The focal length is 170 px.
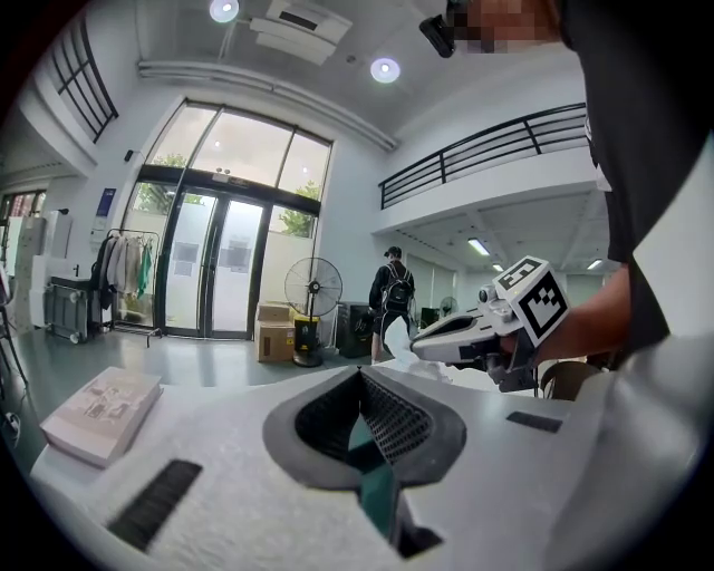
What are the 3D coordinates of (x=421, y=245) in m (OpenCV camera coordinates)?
(1.972, -1.158, 4.971)

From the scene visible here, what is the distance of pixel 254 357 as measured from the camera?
6.850 feet

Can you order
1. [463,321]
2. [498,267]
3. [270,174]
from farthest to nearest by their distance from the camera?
[498,267]
[270,174]
[463,321]

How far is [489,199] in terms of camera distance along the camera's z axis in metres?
1.812

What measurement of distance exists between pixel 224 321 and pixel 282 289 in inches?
46.71

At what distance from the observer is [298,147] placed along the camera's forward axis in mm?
3011

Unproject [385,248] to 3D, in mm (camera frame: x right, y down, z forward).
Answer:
(691, -869, 4081)

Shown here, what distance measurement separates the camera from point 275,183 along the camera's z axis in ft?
9.141

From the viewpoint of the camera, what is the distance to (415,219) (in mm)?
2900

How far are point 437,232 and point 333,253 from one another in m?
2.676

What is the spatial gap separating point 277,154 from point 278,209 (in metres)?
1.245

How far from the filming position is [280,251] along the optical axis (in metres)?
2.952

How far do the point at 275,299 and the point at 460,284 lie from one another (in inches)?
269.64

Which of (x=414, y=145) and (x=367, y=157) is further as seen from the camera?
(x=367, y=157)

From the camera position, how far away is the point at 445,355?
0.602ft

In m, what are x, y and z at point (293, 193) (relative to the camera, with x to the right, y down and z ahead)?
(-1.253, -1.775, 2.981)

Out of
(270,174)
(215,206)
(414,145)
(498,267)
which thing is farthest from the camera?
(498,267)

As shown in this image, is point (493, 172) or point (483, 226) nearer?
point (493, 172)

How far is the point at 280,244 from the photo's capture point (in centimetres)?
295.1

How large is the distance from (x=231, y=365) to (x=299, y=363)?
2.982 feet

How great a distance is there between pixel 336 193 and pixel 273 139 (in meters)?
1.833

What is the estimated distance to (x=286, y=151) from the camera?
2848mm

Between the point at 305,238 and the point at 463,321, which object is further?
the point at 305,238
